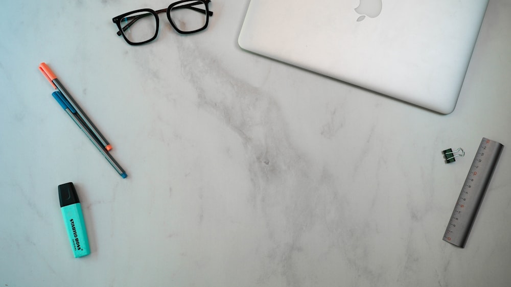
1 m: is the orange pen near (73, 103) farther than that from the camera?
no
Looking at this photo, what's the depth of the blue pen near (86, 130) in m? No need to be exact.
0.85
What is the direct line distance between the teal highlighter near (73, 220) and the orange pen near (73, 103) in m? No need to be exact.
0.16
What's the camera's distance to the spot at (280, 5) in m? No need to be exact.
0.86
Camera-to-metal ruler range in m? No need to be exact.
0.88
I'd like the distance from the camera to the eyeglass lens near (139, 26). Report lengths in m. No need to be exact.
0.88
